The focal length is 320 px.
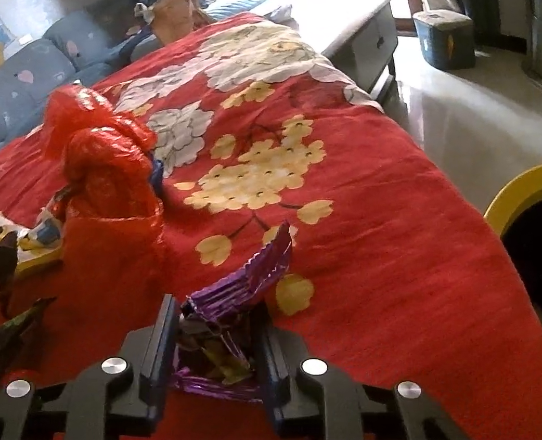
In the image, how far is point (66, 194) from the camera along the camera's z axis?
20.3 centimetres

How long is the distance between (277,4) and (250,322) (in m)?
1.444

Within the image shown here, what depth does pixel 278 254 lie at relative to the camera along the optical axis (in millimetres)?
110

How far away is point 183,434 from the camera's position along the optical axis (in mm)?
94

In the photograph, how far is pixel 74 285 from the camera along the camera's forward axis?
0.167 meters

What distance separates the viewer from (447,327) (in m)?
0.096

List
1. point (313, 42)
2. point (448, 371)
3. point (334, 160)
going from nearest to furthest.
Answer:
point (448, 371) < point (334, 160) < point (313, 42)

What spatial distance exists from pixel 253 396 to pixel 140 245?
0.264 ft

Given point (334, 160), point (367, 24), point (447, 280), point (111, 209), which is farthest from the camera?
point (367, 24)

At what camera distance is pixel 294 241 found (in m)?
0.143

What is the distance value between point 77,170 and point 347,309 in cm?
13.4

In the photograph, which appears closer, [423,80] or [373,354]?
[373,354]

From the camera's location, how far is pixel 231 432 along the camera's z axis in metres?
0.091

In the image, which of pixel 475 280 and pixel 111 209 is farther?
pixel 111 209

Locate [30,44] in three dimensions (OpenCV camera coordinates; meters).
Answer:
(-1.922, -1.528, 1.800)

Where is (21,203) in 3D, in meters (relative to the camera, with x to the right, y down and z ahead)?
(-0.279, -0.021, 0.279)

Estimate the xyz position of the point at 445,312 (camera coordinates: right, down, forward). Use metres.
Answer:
(0.064, 0.032, 0.100)

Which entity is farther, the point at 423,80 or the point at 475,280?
the point at 423,80

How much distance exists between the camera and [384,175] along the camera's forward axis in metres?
0.155

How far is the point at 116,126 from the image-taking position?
15.7 cm

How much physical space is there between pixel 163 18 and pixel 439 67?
49.61 inches

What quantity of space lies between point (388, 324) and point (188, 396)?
0.256ft

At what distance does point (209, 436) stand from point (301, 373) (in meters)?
0.048
